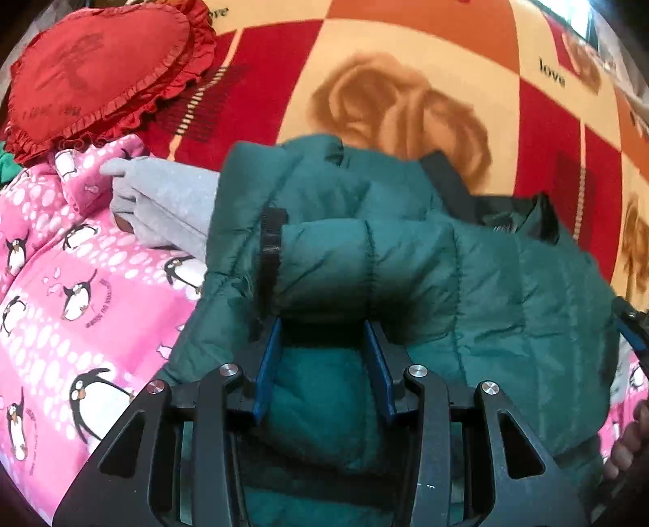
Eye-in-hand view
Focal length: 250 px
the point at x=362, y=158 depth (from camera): 202 millimetres.
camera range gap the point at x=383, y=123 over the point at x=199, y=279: 33 millimetres.
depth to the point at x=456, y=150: 213 millimetres.
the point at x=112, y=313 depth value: 140 millimetres.
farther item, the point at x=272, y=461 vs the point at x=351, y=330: The point at x=351, y=330.
